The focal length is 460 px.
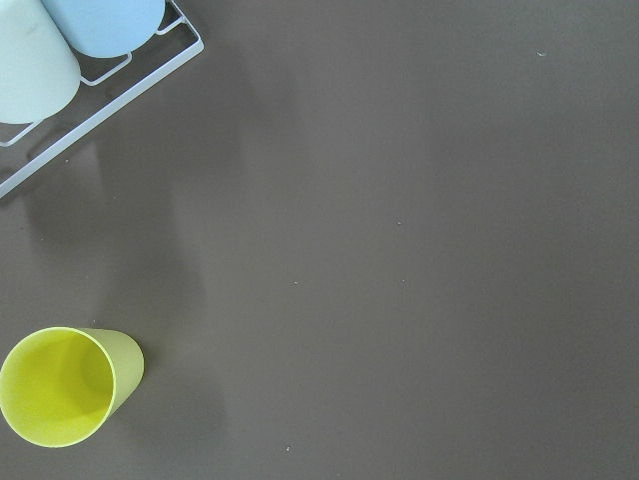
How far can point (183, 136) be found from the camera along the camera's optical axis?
0.394 m

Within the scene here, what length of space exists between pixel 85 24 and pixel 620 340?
0.469 meters

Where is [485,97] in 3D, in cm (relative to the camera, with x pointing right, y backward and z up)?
(14.4, -40.4, 12.6)

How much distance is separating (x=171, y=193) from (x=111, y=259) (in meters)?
0.073

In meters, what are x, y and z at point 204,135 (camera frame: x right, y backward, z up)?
(-0.098, -0.395, 0.091)

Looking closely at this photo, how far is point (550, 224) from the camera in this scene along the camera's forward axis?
0.395m

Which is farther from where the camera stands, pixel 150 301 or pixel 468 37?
pixel 468 37

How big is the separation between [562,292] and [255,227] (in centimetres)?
26.4

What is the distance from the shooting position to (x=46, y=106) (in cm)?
31.1

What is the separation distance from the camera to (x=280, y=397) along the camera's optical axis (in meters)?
0.376

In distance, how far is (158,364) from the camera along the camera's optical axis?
1.234ft

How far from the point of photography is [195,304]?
381 mm

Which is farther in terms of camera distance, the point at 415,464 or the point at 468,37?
the point at 468,37

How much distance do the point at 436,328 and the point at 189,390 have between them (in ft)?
0.683

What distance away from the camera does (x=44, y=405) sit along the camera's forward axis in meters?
0.321

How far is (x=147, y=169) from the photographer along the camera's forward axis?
39.1 cm

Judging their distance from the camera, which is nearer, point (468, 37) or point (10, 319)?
point (10, 319)

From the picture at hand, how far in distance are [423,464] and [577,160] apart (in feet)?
0.942

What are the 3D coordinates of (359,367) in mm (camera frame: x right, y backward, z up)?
(33, -380, -102)

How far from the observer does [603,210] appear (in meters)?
0.398

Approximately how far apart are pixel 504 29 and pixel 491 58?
0.030 m
